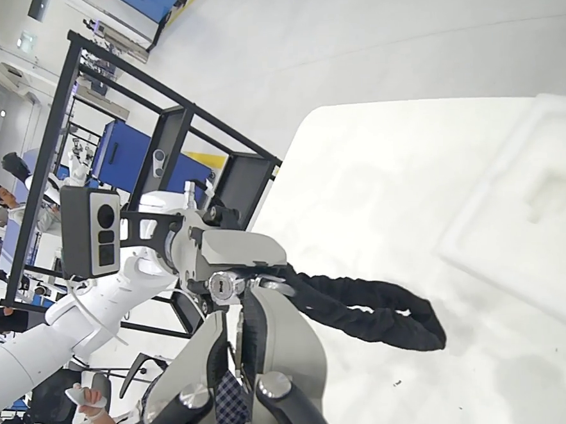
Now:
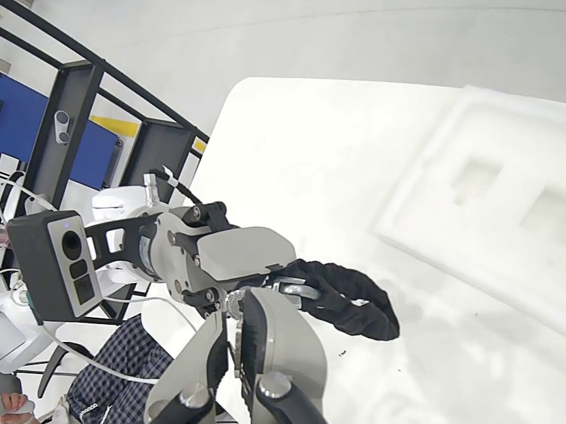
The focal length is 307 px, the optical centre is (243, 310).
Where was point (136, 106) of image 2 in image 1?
[224, 142]
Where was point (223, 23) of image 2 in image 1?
[310, 59]
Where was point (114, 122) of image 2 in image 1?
[209, 157]
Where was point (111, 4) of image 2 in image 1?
[212, 53]
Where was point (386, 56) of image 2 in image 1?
[477, 73]
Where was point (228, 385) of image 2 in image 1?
hidden
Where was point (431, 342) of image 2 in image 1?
[499, 378]
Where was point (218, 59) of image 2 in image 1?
[303, 93]
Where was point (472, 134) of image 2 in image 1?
[548, 146]
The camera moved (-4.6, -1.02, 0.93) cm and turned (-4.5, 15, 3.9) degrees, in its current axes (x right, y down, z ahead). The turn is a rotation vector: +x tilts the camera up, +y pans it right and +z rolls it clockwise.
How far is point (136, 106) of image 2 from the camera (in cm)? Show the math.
Same point in image 1: (224, 142)
Lens distortion: too large to triangulate
Estimated depth ≈ 204.3 cm
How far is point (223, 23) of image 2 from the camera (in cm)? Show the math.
Same point in image 1: (310, 59)
Lens distortion: too large to triangulate
Estimated depth ≈ 161.7 cm
